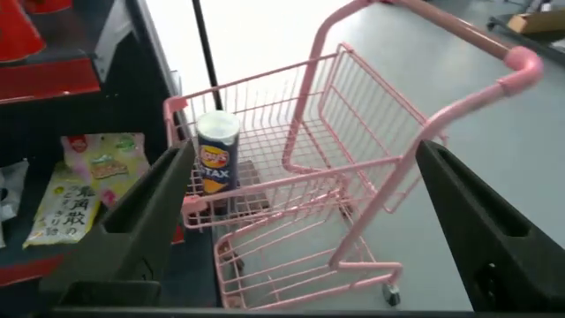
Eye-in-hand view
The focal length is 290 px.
**Question:** How far are the point at (454,86) and the navy can seen at (216,155) from each other (m)? Digits only.
**Answer:** 2.14

**Question:** Estimate, in the real 3D scene, the distance from the point at (521,37) to the point at (455,22). (Unit: m) Digits only.
**Answer:** 2.53

**Question:** Which is the more faraway one, the point at (402,301) or the navy can seen at (216,155)?
**Answer:** point at (402,301)

